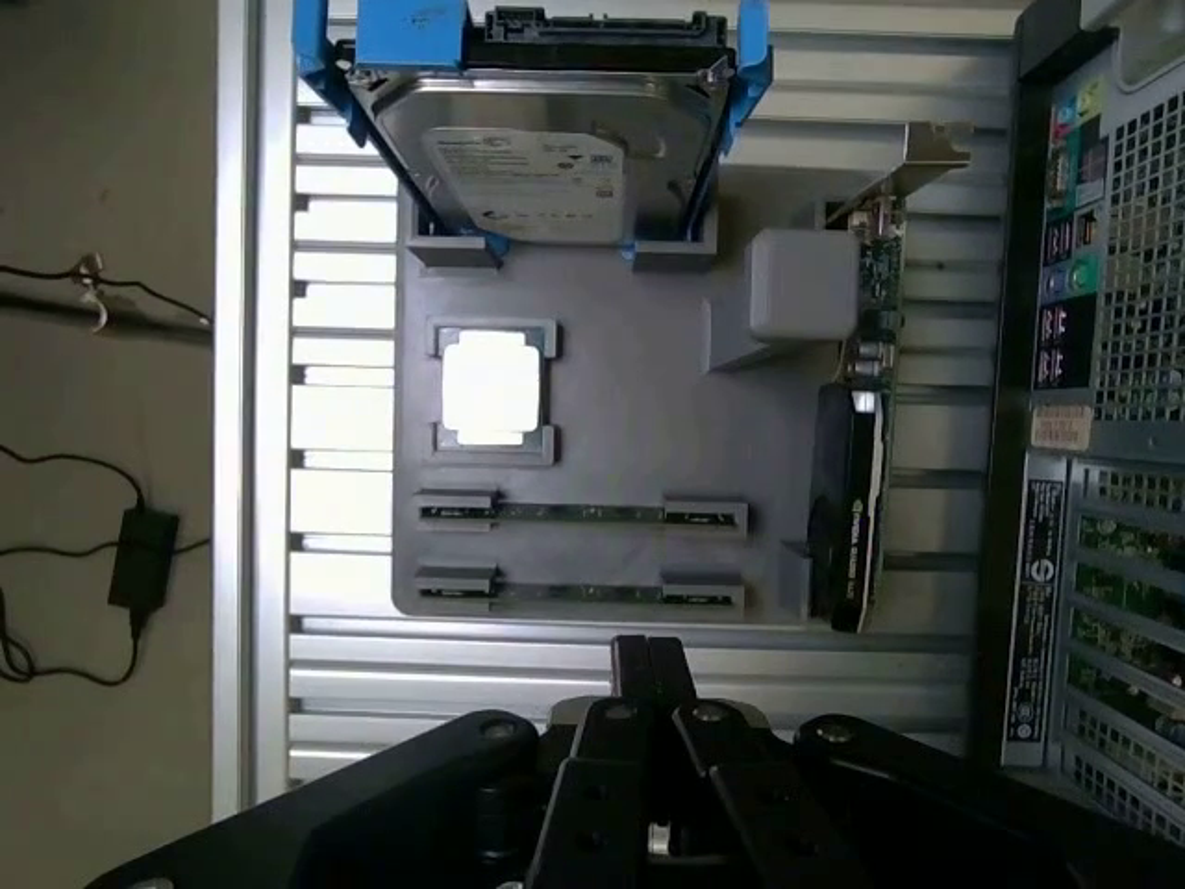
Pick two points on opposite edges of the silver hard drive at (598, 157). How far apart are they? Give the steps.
Physical size ≈ 9.9 cm
Edge pixels: (395, 152), (712, 161)
Apparent size = √((712 − 395)² + (161 − 152)²) = 317 px
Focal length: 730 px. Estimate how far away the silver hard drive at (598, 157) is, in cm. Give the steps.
Distance = focal length × physical size ÷ apparent size = 730 × 9.9 ÷ 317 = 22.8 cm
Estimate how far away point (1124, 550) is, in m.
0.282
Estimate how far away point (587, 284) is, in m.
0.329
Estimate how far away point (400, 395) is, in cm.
33.4
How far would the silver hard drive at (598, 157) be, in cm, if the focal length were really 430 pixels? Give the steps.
Distance = focal length × physical size ÷ apparent size = 430 × 9.9 ÷ 317 = 13.4 cm
